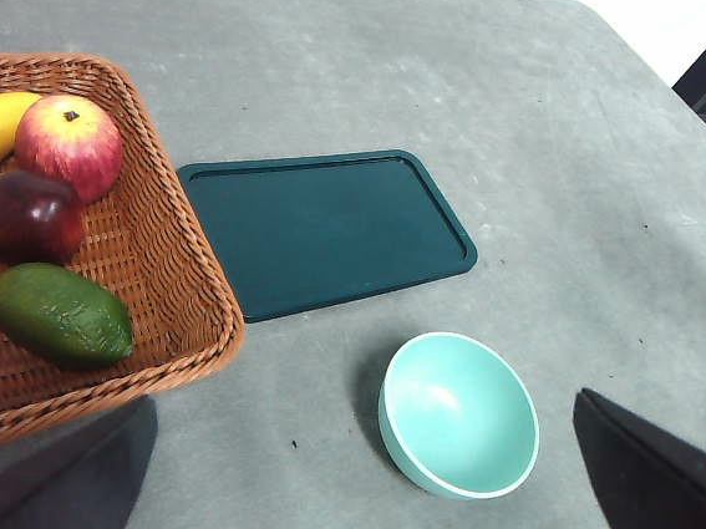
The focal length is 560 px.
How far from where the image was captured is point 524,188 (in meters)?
0.677

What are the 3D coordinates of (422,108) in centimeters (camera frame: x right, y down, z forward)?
(8.6, -19.3, 70.2)

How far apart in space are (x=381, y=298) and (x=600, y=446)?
1.295 feet

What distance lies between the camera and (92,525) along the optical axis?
100mm

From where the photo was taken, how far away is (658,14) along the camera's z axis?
1268 mm

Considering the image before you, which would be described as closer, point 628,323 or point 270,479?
point 270,479

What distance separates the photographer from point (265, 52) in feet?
2.152

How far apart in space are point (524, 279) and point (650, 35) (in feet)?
3.483

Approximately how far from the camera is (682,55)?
4.747 ft

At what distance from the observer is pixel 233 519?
1.159ft

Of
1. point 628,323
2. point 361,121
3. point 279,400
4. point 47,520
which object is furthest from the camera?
point 361,121

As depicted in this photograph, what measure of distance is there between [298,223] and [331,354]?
131 millimetres

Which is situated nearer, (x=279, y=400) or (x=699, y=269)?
(x=279, y=400)

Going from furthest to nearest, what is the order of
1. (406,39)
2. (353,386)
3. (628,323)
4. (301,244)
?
1. (406,39)
2. (628,323)
3. (301,244)
4. (353,386)

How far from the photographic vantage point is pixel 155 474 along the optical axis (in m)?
0.354

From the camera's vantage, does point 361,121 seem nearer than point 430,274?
No

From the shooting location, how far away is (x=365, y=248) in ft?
1.723

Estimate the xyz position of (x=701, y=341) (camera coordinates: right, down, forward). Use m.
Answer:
(0.385, 0.085, 0.617)

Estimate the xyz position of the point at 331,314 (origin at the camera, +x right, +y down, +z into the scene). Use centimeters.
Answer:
(-1.8, 4.2, 47.2)

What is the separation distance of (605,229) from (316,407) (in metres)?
0.452

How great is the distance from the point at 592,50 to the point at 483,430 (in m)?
0.822

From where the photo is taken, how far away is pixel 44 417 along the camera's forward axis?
11.68 inches

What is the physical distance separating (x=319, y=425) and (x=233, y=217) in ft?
0.639
